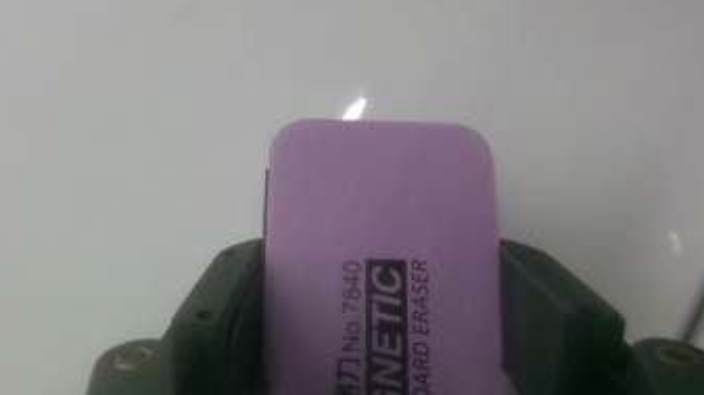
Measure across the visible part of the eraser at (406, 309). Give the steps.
Actual size ~ 4.5 cm
Opposite edges: (266, 309), (498, 309)
Apparent size = 498 - 266 = 232 px
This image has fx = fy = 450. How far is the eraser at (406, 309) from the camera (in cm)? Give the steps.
Distance from the camera = focal length * actual size / apparent size = 450 * 4.5 / 232 = 8.7 cm
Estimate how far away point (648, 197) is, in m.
0.122
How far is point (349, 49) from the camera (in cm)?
13.5
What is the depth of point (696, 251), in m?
0.118
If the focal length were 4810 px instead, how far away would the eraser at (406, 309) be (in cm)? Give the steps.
Distance from the camera = focal length * actual size / apparent size = 4810 * 4.5 / 232 = 93.3 cm
